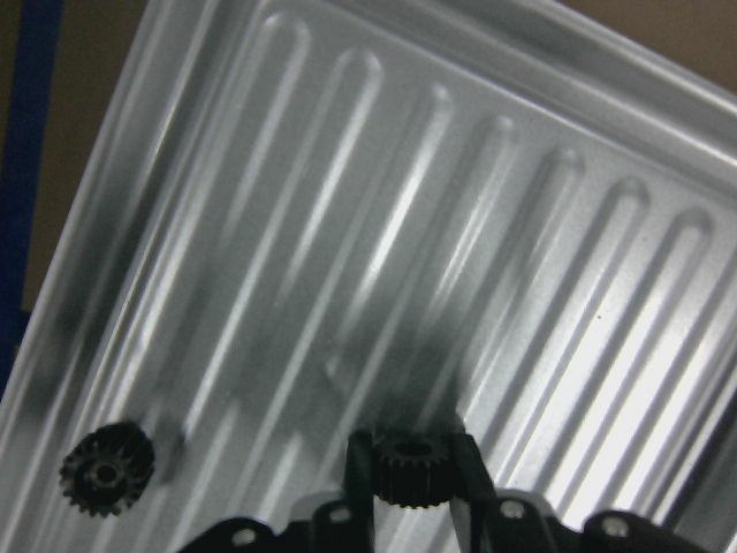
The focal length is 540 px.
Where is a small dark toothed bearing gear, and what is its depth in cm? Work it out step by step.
Pixel: (106, 472)
Edge pixels: (81, 441), (138, 498)
Apparent span = √((138 - 81)² + (498 - 441)²) = 81 px
Real span ≈ 2.1 cm
Depth = focal length × real span / apparent span = 540 × 2.1 / 81 = 14.0 cm
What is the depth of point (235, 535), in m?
0.106
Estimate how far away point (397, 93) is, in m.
0.141
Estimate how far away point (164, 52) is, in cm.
13.8
